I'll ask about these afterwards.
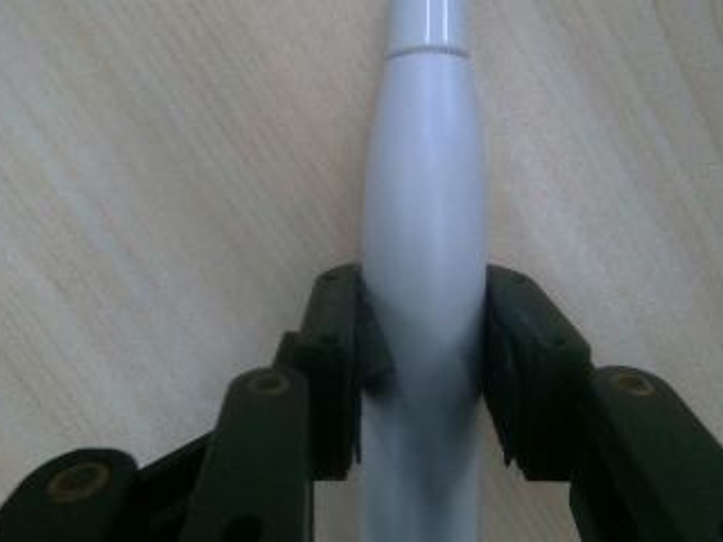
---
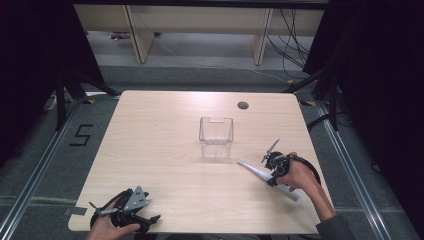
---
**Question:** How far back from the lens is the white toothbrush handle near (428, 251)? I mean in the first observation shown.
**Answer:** 82 millimeters

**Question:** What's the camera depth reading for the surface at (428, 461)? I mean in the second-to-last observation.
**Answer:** 87 millimeters

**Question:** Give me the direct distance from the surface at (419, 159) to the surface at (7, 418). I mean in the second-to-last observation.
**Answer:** 119 millimeters

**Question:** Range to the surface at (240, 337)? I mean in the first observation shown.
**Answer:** 119 millimeters

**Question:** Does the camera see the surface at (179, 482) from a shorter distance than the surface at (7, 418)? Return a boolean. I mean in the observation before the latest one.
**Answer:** true

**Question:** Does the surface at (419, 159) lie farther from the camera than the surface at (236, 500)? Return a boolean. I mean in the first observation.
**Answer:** true

